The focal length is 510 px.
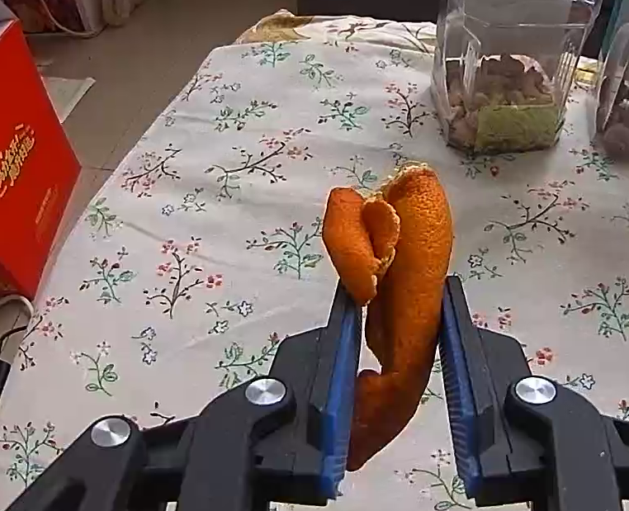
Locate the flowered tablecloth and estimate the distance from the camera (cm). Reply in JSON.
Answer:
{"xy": [210, 220], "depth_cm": 34.2}

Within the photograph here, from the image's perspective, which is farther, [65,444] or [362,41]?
[362,41]

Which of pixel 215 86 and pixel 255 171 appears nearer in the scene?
pixel 255 171

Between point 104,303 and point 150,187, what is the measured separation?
0.328ft

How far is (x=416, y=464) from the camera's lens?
239 mm

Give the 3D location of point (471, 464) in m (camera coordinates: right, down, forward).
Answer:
(0.022, 0.032, 0.070)

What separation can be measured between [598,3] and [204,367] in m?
0.33

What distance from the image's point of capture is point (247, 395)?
83 mm

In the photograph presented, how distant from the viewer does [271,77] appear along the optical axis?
1.375 ft

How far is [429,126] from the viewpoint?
0.38m

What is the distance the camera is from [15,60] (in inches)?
21.82

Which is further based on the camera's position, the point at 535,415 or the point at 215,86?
the point at 215,86

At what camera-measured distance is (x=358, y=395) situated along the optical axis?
10.9 cm

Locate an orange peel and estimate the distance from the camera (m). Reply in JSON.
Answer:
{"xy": [398, 276], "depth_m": 0.107}

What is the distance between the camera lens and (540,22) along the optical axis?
263mm

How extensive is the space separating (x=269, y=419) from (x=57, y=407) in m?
0.25

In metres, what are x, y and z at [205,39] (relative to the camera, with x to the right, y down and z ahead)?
(-0.238, -0.432, 0.967)

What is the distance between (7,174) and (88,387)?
0.43 metres

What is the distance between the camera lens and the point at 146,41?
0.98 m
